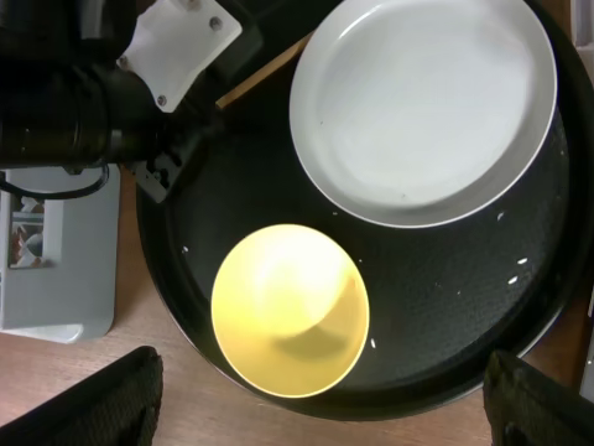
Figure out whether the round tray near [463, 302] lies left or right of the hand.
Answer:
right
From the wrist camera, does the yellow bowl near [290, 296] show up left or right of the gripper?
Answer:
left
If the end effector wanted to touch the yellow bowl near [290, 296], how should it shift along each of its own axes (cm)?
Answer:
left: 2.6 cm / down: 11.6 cm / forward: 19.5 cm
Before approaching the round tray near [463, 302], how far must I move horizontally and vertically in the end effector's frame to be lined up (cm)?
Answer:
right: 10.1 cm / down: 10.1 cm
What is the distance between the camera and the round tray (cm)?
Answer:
28.8 cm
